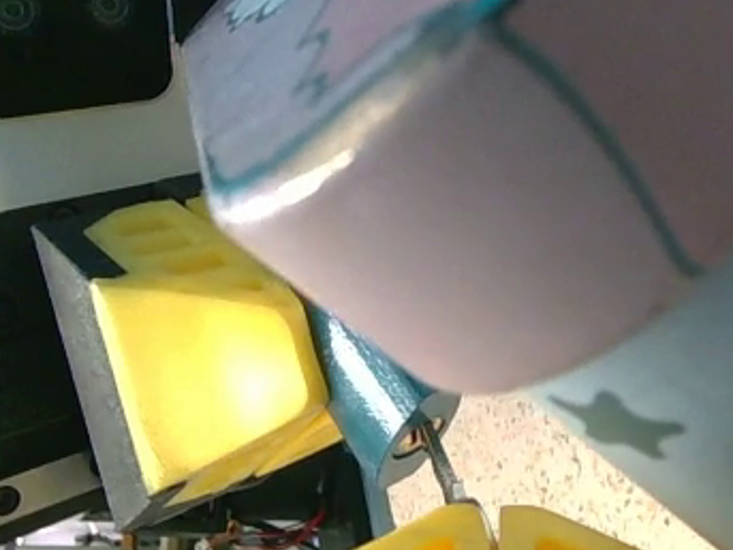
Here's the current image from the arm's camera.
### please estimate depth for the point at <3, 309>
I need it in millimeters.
Depth: 176 millimeters.

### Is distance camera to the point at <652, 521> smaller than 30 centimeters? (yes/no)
yes

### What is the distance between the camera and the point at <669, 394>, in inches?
Somewhere near 2.2 inches.

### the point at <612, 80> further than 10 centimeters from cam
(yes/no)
no

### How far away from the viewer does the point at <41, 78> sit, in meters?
About 0.178 meters.

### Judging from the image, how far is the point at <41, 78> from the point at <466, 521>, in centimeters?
13.6 centimeters or so.

